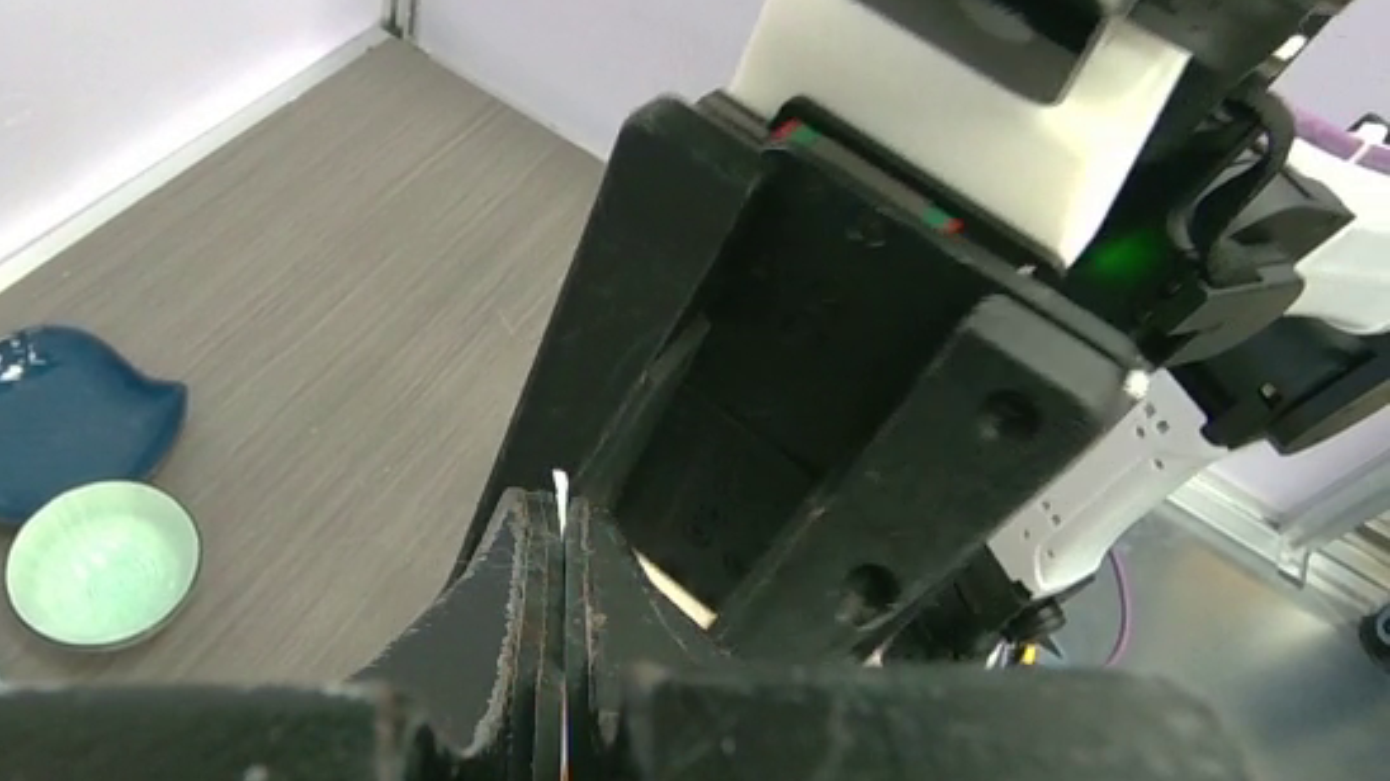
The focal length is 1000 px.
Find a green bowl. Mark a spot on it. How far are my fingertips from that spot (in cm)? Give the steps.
Where the fingertips would meet: at (558, 508), depth ≈ 14.9 cm
Green bowl: at (102, 569), depth ≈ 63.6 cm
Ahead = object depth - fingertip depth = 63.6 - 14.9 = 48.7 cm
Right of the fingertips ≈ -30.4 cm
Down from the fingertips ≈ 10.0 cm
Total distance = √(ahead² + right² + down²) = √(48.7² + (-30.4)² + 10.0²) = 58.3 cm
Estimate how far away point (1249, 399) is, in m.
0.46
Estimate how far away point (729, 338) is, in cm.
16.9
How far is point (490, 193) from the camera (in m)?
0.95
